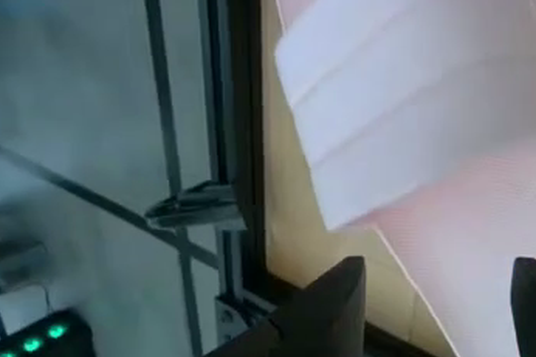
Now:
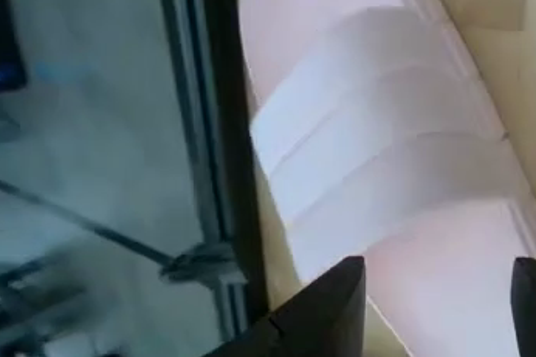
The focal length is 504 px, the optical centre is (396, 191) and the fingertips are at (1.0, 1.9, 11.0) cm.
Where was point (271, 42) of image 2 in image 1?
out of view
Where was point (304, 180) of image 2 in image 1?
[333, 116]
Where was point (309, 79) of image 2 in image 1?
out of view
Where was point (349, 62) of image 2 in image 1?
out of view
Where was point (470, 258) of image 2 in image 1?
[512, 213]
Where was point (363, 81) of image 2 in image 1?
out of view
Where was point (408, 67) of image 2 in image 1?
out of view
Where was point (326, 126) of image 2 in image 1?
[365, 52]
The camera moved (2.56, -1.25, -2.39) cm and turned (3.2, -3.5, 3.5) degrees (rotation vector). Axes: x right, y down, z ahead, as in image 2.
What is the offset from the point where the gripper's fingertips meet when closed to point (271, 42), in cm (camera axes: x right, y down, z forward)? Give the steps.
Match in image 1: out of view, so can't triangulate
Depth by eye ≈ 21.2 cm
Right of the camera = (x - centre x) * depth / focal length = (271 - 396) * 21.2 / 504 = -5.3 cm
Down from the camera = (y - centre y) * depth / focal length = (42 - 191) * 21.2 / 504 = -6.3 cm
From the fingertips = (right, down, depth) - fingertips = (-5.3, -6.3, 21.2) - (1.0, 1.9, 11.0) = (-6.3, -8.2, 10.2) cm
Is that point where the fingertips would close? no
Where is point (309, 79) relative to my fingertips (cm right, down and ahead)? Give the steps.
Match in image 1: out of view, so can't triangulate
Depth by eye ≈ 17.8 cm
Right of the camera = (x - centre x) * depth / focal length = (309 - 396) * 17.8 / 504 = -3.1 cm
Down from the camera = (y - centre y) * depth / focal length = (79 - 191) * 17.8 / 504 = -4.0 cm
From the fingertips = (right, down, depth) - fingertips = (-3.1, -4.0, 17.8) - (1.0, 1.9, 11.0) = (-4.1, -5.9, 6.8) cm
Is that point where the fingertips would close? no
